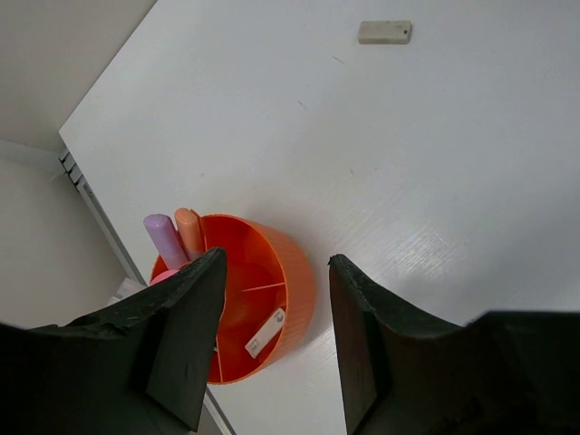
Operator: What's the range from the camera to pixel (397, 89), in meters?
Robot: 0.371
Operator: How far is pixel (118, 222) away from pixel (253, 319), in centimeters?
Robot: 28.9
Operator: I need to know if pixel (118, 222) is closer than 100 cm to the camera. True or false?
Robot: True
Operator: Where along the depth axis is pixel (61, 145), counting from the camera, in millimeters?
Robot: 613
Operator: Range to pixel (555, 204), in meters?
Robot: 0.302
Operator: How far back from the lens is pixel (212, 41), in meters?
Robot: 0.483
